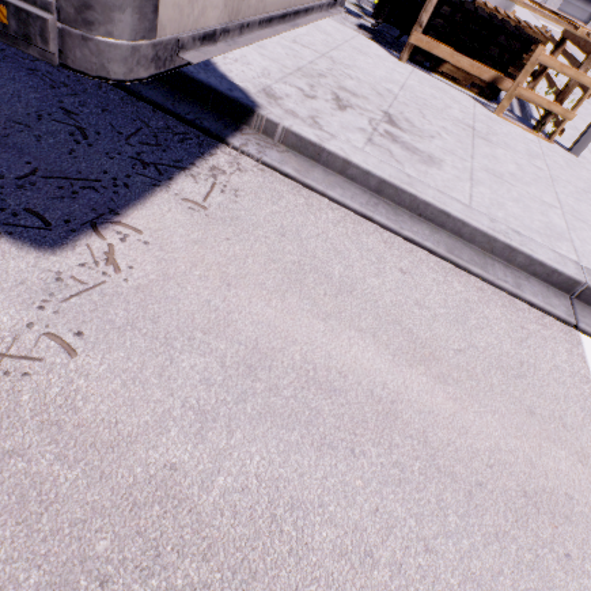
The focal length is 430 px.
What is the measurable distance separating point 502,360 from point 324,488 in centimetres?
186

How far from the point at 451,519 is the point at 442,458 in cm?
32

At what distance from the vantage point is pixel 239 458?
2.13 meters

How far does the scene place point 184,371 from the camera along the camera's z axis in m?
2.33

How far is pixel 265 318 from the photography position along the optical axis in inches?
109

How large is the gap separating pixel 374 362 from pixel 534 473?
115 centimetres

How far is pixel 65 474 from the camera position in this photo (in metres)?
1.85

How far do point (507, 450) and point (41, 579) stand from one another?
8.03 ft

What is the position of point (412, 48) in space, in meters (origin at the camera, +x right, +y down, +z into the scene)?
(2.11, -4.47, 7.44)

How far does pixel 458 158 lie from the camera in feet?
17.0

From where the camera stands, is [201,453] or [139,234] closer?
[201,453]

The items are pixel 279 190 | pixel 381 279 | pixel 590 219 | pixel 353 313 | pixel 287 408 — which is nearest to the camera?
pixel 287 408

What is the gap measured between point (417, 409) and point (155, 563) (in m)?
1.61

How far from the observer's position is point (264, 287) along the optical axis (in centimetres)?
294

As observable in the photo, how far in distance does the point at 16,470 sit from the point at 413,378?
2.14m

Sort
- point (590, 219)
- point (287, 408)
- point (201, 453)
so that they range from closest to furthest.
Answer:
point (201, 453), point (287, 408), point (590, 219)

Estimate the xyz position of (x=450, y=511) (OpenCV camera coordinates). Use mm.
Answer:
(805, 1107, 2317)

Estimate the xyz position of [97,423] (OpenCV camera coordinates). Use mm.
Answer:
(-879, 559, 2018)

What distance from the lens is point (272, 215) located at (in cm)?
352

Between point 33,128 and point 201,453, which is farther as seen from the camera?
point 33,128

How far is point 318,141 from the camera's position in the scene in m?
4.10

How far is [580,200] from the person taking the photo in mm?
5741

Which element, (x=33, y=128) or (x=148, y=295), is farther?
(x=33, y=128)
